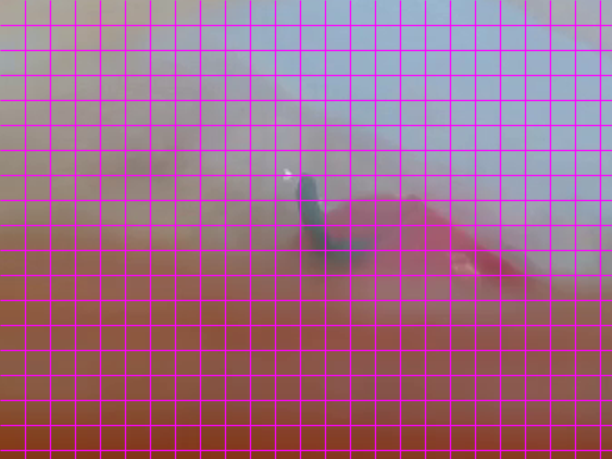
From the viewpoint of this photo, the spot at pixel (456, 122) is 26 cm away.
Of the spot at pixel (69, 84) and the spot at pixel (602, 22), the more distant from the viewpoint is the spot at pixel (602, 22).
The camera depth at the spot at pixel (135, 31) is 21 cm.
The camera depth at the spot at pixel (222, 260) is 20 cm.
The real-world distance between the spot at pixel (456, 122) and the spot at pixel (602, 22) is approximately 11 cm.
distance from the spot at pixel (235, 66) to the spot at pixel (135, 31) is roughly 3 cm
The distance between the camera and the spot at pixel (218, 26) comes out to 23 cm.
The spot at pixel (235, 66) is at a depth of 22 cm.
